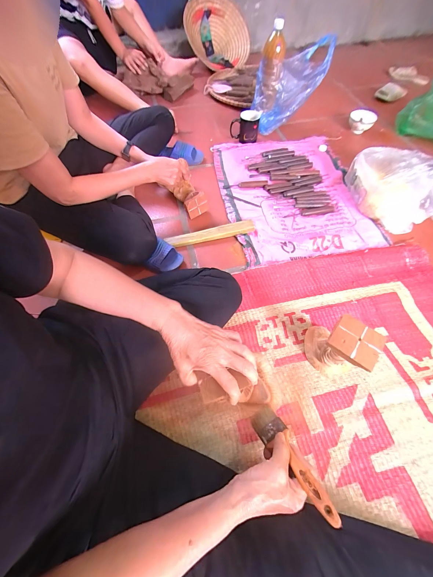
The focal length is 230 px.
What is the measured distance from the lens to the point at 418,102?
83.7 centimetres

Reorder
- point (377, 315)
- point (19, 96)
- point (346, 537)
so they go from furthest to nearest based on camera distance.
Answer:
point (377, 315) > point (19, 96) > point (346, 537)

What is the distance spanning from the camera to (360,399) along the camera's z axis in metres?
0.49

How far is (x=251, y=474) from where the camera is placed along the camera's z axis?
1.015ft

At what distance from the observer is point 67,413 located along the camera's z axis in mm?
254

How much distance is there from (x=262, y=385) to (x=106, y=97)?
1221 millimetres

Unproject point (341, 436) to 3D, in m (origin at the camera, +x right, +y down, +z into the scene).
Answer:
(0.252, 0.300, 0.462)

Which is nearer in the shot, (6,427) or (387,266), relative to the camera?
(6,427)

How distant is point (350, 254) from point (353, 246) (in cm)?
4.2

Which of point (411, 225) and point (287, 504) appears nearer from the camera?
point (287, 504)

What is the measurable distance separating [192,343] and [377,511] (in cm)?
45.8

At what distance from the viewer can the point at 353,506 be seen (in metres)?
0.41

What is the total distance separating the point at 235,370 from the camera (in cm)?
34.0

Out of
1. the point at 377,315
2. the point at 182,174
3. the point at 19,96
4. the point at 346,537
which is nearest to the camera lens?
the point at 346,537

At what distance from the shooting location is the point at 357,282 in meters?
0.62

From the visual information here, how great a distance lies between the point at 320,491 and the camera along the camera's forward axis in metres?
0.29

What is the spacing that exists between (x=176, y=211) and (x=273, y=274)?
39.7 centimetres

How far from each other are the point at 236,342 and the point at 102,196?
0.54 m

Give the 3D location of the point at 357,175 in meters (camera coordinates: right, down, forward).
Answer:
(0.464, -0.369, 0.747)

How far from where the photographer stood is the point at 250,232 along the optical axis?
714 mm

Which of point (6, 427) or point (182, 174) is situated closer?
point (6, 427)

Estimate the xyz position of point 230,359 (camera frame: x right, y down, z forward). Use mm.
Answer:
(22, 104, 334)

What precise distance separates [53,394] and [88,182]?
21.61 inches
